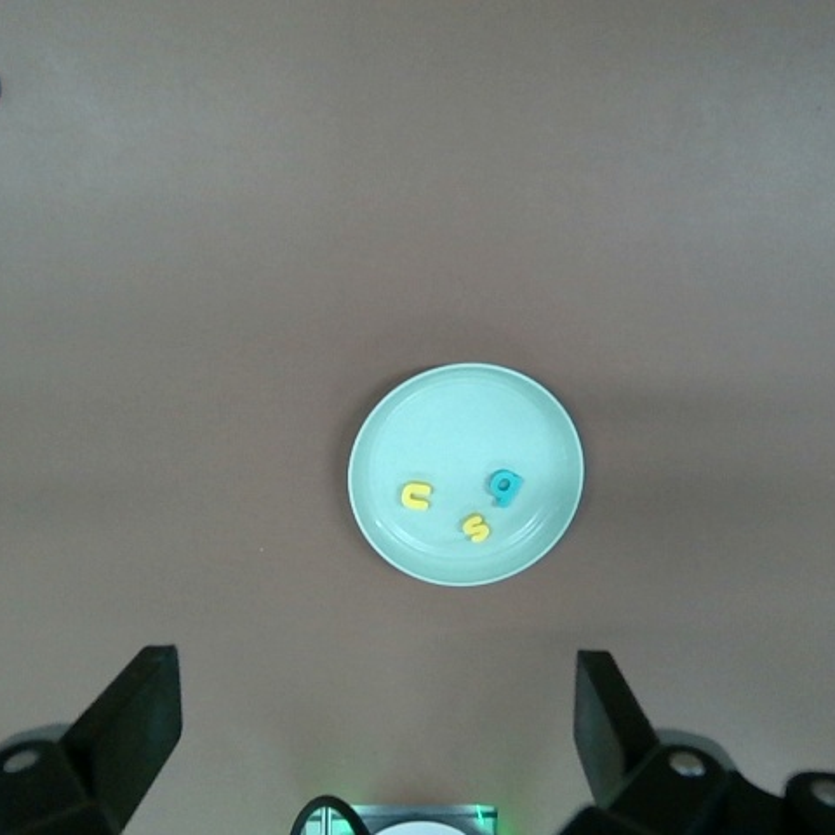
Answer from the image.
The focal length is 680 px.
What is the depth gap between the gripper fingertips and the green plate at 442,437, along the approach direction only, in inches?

About 16.3 inches.

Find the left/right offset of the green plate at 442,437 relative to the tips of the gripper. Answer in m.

Roughly 0.027 metres right.

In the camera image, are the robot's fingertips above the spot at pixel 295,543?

No.

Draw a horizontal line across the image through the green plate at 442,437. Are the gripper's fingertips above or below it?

In the image, the gripper's fingertips are below the green plate at 442,437.

